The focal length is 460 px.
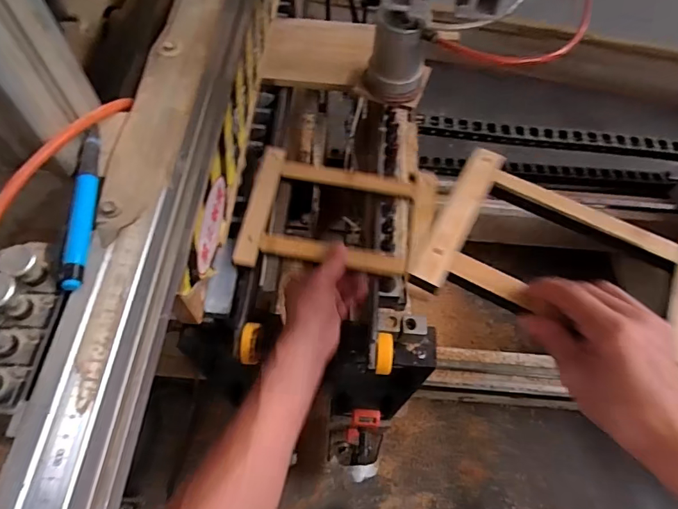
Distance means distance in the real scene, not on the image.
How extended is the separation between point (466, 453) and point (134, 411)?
4.461 ft

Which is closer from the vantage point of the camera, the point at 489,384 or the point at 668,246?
the point at 668,246

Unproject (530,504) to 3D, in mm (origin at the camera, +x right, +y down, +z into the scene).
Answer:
(593, 774, 1412)

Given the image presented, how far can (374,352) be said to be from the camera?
52.6 centimetres

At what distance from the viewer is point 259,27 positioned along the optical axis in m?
0.596

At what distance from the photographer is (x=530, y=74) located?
227.7 cm

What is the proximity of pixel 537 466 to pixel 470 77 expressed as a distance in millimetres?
1710

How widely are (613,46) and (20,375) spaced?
8.989 ft

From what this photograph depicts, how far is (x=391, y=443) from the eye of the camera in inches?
56.57

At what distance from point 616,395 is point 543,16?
7.667 feet

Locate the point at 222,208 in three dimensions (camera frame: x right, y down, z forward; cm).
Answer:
(-12.2, -4.8, 47.5)

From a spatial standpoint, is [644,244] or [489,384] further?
[489,384]

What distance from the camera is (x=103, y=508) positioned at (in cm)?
27.2

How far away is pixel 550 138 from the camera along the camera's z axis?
163.9cm

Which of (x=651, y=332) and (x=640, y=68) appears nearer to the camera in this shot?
(x=651, y=332)

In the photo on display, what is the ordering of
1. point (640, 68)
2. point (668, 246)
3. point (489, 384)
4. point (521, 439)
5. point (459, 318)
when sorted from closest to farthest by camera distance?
point (668, 246)
point (489, 384)
point (521, 439)
point (459, 318)
point (640, 68)

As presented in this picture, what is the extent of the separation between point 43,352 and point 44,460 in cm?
5.7

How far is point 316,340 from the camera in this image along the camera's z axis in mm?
478

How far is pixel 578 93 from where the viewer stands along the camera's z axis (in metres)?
2.350

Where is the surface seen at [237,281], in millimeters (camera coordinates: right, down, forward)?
(-125, 33, 561)

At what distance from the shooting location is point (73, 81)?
0.302m

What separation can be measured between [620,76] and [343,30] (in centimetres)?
210.9

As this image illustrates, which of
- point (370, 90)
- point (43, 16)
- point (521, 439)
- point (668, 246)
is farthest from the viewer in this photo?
point (521, 439)
